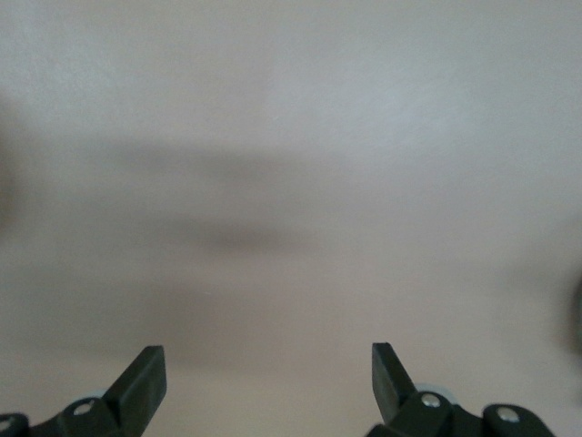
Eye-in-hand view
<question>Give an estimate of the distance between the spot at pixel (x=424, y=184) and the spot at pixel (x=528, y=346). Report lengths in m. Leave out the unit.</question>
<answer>0.262</answer>
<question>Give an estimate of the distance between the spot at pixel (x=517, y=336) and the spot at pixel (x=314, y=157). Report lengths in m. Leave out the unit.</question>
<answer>0.352</answer>
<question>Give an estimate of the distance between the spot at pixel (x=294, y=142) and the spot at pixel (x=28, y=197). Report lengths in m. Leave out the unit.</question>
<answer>0.344</answer>
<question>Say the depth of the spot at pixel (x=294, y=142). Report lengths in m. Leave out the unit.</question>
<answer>0.407</answer>
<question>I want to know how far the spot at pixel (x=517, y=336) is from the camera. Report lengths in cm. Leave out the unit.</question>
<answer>45.3</answer>
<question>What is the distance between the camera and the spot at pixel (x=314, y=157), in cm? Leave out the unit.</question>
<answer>41.0</answer>
